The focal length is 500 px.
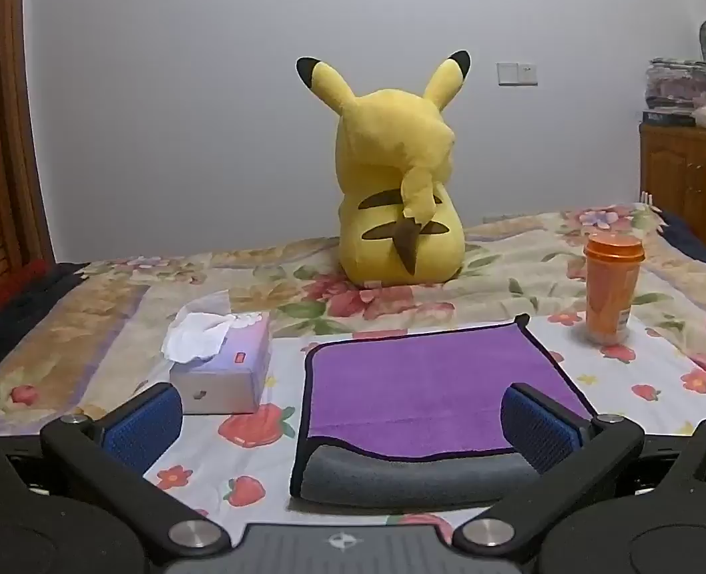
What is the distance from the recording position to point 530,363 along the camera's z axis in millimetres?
558

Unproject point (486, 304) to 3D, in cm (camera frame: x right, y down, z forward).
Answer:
(21.9, 2.8, 79.3)

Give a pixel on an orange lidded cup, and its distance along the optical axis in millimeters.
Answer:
(612, 288), 558 millimeters

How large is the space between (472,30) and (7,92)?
1.594m

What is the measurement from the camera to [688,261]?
2.897ft

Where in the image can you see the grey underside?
(407, 482)

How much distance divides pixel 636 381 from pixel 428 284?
1.451 ft

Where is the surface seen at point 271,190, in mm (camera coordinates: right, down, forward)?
(-309, -365, 1843)

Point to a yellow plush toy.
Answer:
(394, 197)

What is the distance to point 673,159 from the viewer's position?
5.368ft

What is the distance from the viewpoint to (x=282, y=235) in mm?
1907

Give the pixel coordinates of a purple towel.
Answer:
(426, 384)

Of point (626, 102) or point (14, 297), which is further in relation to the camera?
point (626, 102)

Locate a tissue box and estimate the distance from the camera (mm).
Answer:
[224,364], 497 mm

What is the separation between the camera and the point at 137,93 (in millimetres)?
1670

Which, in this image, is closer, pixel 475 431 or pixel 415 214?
pixel 475 431

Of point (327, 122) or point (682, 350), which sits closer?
point (682, 350)

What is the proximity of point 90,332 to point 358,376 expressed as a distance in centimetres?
45.4

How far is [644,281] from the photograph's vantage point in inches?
31.66

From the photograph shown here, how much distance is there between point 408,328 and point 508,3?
157.4 centimetres

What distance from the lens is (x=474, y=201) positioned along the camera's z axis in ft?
6.296

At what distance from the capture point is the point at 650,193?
6.064 feet
